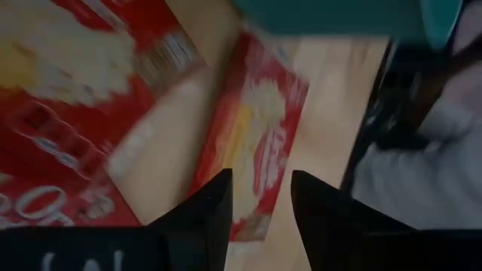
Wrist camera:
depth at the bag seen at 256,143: 21 centimeters
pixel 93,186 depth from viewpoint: 13 centimeters
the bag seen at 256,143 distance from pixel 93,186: 12 centimeters
